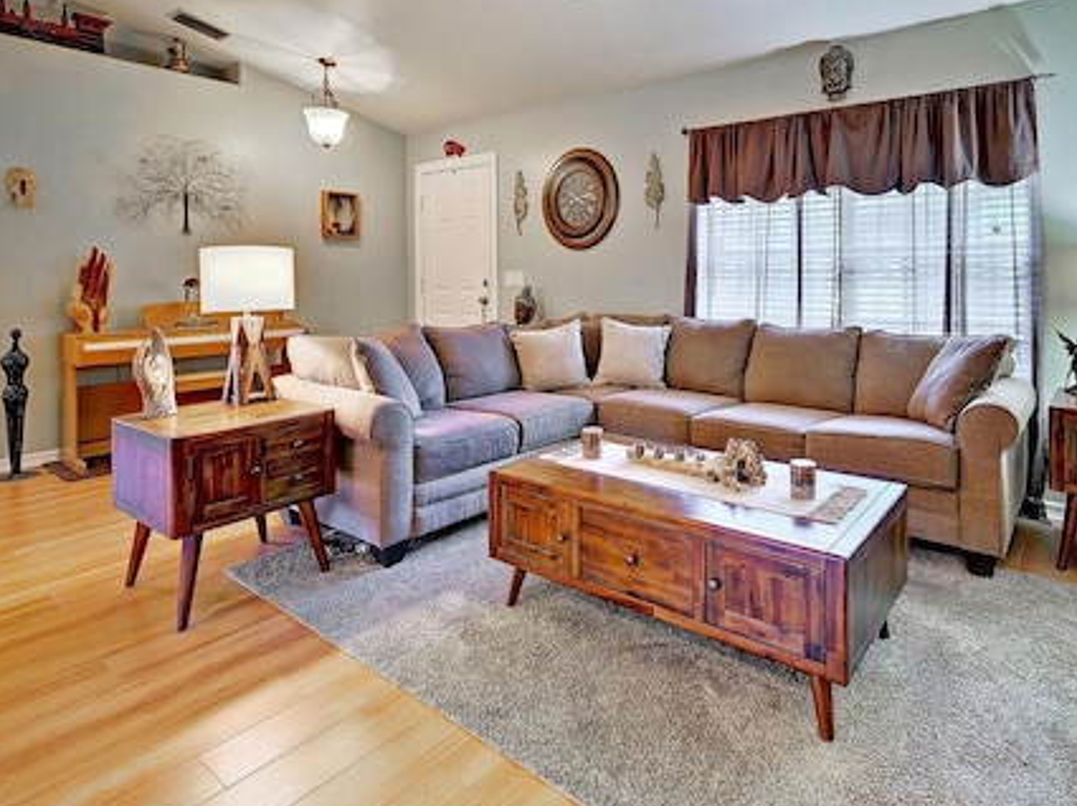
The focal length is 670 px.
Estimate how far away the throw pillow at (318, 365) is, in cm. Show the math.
Opposite edges: (288, 361), (355, 361)
Actual size ≈ 31.8 cm
Size in the image = 355 − 288 = 67 px
Depth = focal length × actual size ÷ size in the image = 670 × 31.8 ÷ 67 = 318.0 cm
